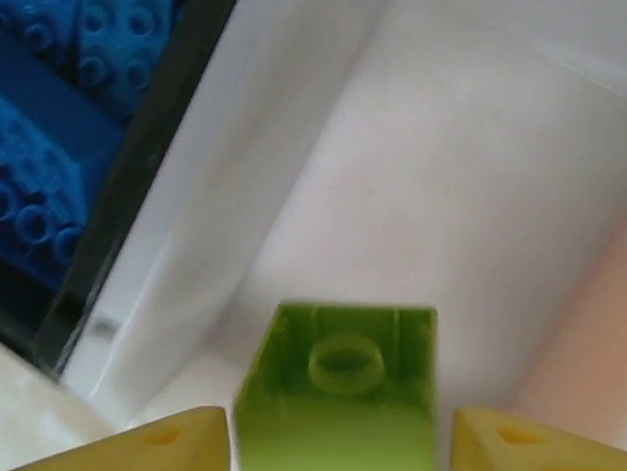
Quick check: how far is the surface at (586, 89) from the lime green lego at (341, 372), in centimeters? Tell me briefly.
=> My estimate is 12.6 centimetres.
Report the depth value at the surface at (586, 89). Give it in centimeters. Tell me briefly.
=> 17.4 centimetres, roughly.
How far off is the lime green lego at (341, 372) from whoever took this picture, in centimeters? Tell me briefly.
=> It's roughly 10.5 centimetres from the lens.
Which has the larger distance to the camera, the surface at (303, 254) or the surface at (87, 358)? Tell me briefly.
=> The surface at (303, 254), it's more distant.
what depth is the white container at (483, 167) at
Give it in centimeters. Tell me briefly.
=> Around 18.5 centimetres.
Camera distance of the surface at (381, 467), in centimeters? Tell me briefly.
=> Maybe 9.6 centimetres.
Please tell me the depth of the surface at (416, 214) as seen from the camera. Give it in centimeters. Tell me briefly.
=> Roughly 19.1 centimetres from the viewpoint.
